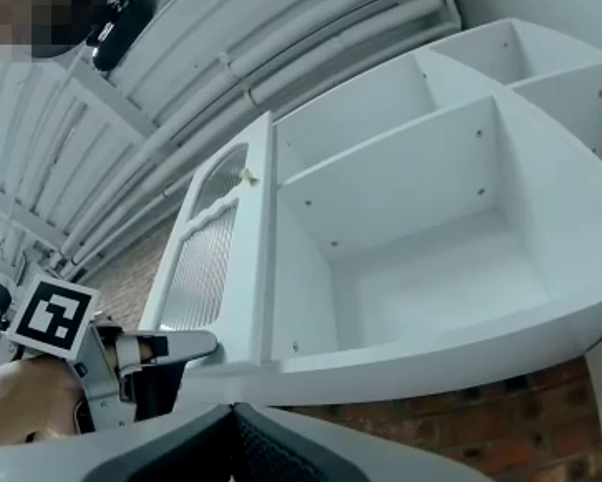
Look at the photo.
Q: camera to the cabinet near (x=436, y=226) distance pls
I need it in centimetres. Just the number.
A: 54.0
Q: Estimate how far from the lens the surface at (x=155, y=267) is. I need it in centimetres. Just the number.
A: 126.6
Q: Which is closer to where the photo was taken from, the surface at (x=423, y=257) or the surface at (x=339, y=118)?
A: surface at (x=423, y=257)
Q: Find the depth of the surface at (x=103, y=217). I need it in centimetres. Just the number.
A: 168.3
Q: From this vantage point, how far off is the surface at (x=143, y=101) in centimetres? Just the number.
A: 140.6
